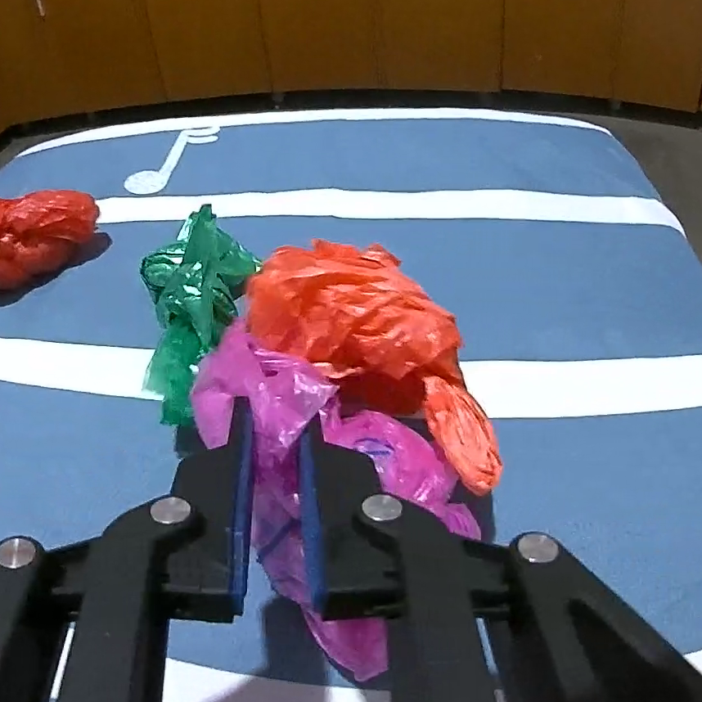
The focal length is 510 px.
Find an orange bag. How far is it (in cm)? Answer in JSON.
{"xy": [359, 319], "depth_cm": 15.7}
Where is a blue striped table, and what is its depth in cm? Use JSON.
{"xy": [564, 278], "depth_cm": 22.7}
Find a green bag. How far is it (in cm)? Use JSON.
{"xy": [191, 303], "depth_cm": 20.1}
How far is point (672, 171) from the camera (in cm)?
114.1
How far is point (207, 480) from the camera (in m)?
0.09
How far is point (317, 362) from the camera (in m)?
0.15
